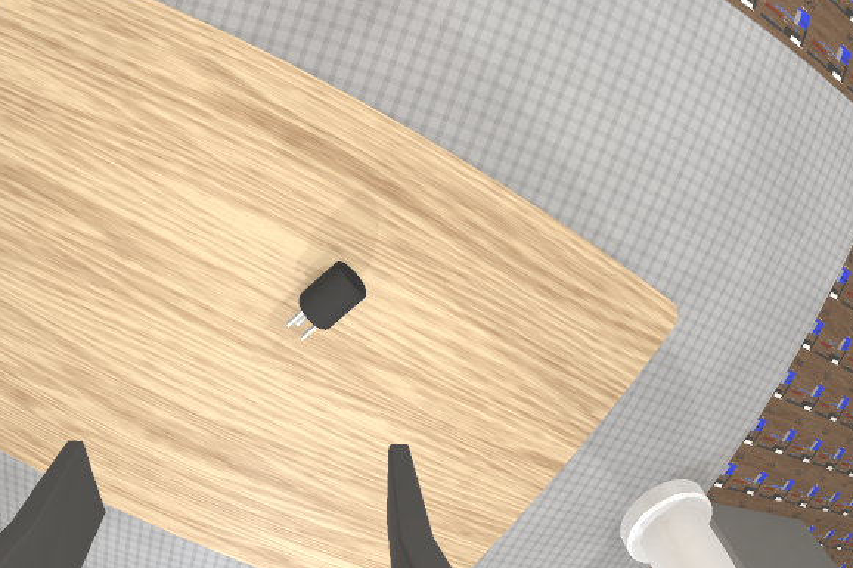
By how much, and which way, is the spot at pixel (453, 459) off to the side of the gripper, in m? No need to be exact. right by 0.10 m
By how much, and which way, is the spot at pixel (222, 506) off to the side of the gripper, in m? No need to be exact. left by 0.08 m
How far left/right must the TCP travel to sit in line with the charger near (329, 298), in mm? right by 16 mm
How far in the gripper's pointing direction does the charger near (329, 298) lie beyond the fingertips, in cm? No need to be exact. approximately 22 cm
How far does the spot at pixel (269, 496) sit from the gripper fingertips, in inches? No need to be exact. approximately 13 in
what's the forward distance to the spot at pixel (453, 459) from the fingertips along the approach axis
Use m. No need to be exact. approximately 0.25 m
